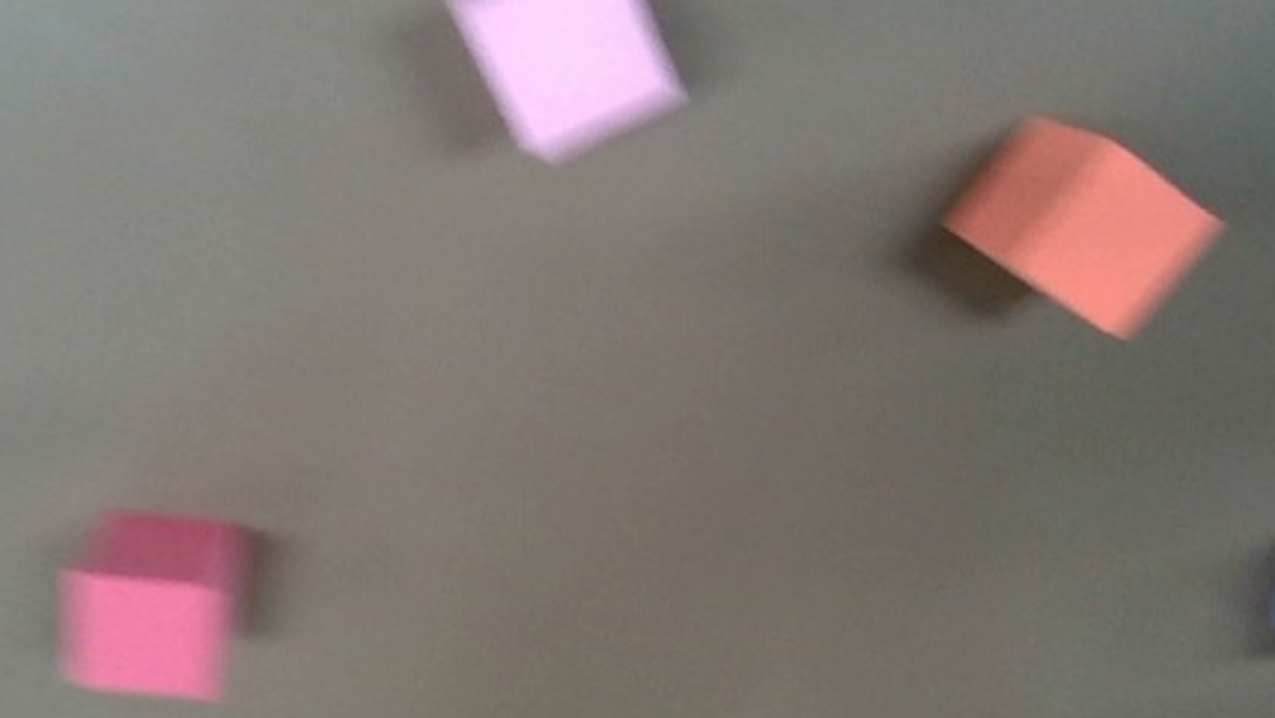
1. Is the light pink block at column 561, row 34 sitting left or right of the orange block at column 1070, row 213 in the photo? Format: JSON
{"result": "left"}
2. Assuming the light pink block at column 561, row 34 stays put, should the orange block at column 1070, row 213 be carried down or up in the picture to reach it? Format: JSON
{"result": "up"}
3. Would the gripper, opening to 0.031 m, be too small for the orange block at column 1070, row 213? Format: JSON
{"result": true}
